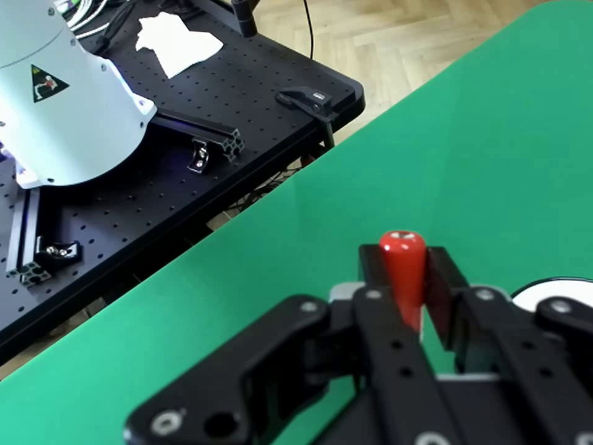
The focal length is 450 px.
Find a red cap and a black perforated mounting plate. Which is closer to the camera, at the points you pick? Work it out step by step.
Red cap: pixel (403, 245), depth ≈ 16.5 cm
Black perforated mounting plate: pixel (120, 211), depth ≈ 52.8 cm
Comparison: 16.5 < 52.8
Answer: red cap
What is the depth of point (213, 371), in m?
0.10
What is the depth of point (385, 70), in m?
2.01
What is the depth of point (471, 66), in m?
0.57
